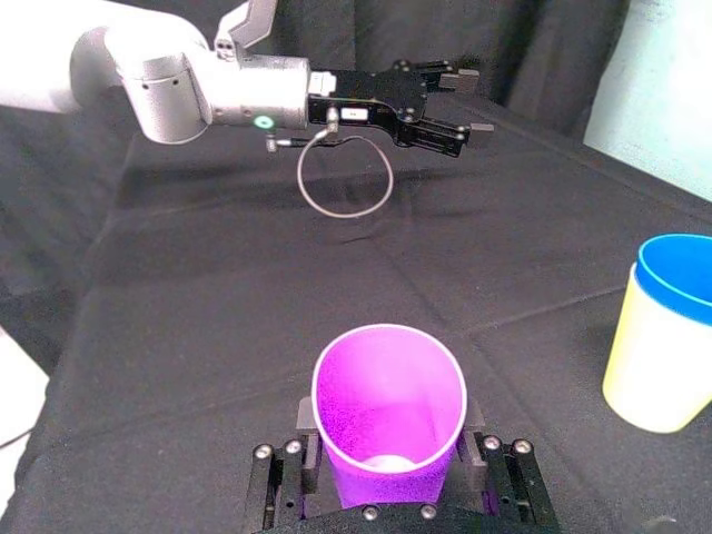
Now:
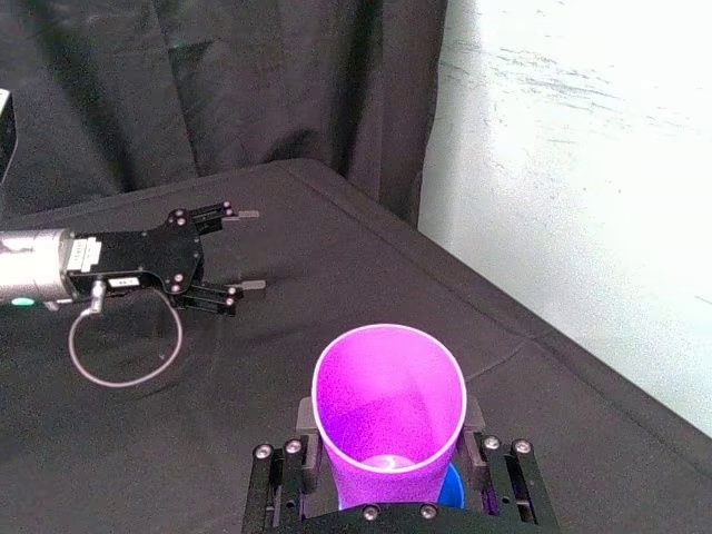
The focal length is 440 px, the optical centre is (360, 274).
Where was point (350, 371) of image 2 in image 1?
moved
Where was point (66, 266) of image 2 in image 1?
[307, 89]
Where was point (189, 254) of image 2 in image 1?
[418, 94]
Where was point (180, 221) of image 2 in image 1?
[405, 69]
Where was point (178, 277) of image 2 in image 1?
[410, 110]
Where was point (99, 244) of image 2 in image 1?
[334, 77]
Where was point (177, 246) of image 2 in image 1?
[406, 86]
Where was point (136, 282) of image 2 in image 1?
[364, 115]
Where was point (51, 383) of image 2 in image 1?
[257, 223]
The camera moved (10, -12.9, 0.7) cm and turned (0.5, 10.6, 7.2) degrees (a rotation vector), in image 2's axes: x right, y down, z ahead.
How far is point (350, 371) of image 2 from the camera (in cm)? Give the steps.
Match in image 1: it moved, so can't triangulate
Depth ≈ 18.4 cm
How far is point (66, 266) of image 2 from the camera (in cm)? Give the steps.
Match in image 1: (307, 89)
Lens distortion: small
Without the rotation = (307, 89) rotated by (-0.5, -10.6, -7.2) degrees = (198, 99)
Disparity in y = 99 − 266 = -167 px
Pixels from centre = 99 − 274 = -175 px
Depth = (focal length × move down − pixels from centre × move ahead) / disparity = (440 × (-12.9) − (-175) × 0.7) / (-167) = (-5676 − (-122.5)) / (-167) = -5553.5 / (-167) = 33.3 cm
